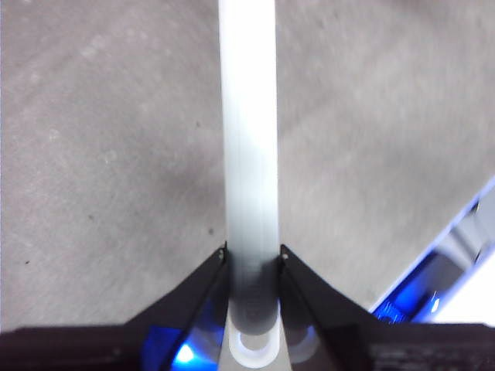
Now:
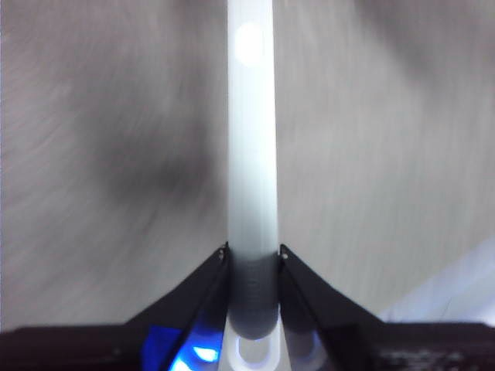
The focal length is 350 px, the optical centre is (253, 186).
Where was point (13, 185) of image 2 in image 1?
[97, 241]
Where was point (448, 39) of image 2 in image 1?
out of view
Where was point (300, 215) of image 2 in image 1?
[327, 190]
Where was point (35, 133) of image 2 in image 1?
[99, 195]
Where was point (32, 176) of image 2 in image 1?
[108, 229]
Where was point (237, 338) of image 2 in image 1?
moved
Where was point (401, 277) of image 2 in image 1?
[434, 215]
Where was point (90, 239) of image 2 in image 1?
[167, 263]
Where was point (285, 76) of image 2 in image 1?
[277, 74]
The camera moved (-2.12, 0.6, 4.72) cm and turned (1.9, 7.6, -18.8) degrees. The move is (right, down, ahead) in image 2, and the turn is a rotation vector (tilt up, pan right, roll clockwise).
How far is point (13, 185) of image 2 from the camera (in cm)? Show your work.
Same point in image 1: (97, 241)
Lens distortion: small
Corrected for the turn = (97, 241) rotated by (-1.9, -7.6, 18.8) degrees = (25, 192)
Disparity in x = 25 - 13 = 12 px
Pixels from centre = 25 - 253 = -228 px
Depth = (focal length · move right - pixels from centre · move ahead) / disparity = (350 · (-2.12) - (-228) · 4.72) / 12 = (-742 - (-1076.16)) / 12 = 334.16 / 12 = 27.8 cm
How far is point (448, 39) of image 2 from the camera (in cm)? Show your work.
Same point in image 1: out of view, so can't triangulate
Depth ≈ 42.2 cm
